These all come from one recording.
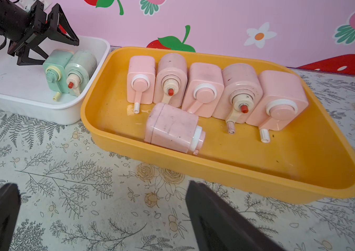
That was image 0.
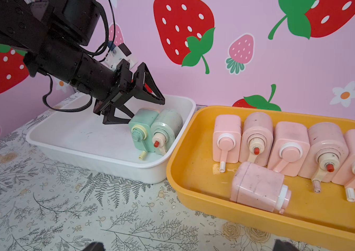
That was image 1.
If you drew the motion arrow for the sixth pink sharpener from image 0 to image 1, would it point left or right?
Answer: Right
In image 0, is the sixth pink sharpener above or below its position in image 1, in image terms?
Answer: Above
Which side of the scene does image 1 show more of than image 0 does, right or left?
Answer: Left
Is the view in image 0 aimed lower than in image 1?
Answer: Yes
